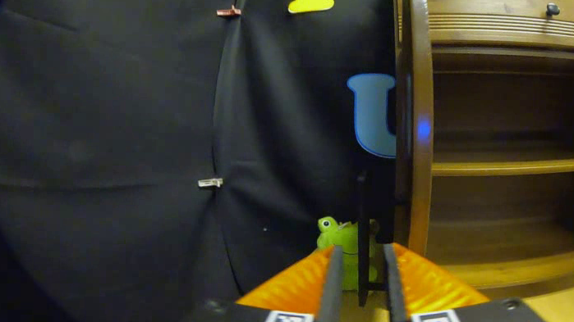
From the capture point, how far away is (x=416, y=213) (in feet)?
0.429

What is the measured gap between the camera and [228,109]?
0.949 m

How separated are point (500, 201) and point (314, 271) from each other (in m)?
0.840

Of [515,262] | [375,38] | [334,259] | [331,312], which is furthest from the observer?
[375,38]

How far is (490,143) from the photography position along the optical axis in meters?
0.605

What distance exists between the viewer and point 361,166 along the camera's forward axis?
0.897 m

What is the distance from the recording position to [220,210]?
39.29 inches

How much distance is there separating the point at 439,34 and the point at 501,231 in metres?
0.693

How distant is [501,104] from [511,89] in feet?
0.217

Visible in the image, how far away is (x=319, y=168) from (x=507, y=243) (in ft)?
2.257

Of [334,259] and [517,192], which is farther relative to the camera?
[517,192]

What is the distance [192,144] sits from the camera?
0.858m

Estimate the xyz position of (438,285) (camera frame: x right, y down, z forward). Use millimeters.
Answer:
(53, 59, 80)

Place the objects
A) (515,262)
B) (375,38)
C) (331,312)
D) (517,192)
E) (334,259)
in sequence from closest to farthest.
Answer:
(331,312), (334,259), (515,262), (517,192), (375,38)

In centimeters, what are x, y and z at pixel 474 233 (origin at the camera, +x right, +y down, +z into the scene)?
(54.3, 28.1, 63.0)

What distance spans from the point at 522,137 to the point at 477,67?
1.135ft

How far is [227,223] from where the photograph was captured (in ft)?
3.343

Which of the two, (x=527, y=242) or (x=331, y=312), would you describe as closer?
(x=331, y=312)

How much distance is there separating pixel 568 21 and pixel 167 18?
3.331 feet

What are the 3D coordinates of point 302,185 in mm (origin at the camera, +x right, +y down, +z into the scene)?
(55, 105, 982)

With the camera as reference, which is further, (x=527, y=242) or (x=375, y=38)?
(x=375, y=38)

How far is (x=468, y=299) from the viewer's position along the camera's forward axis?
0.065m

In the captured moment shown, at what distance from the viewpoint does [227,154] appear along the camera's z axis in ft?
3.208
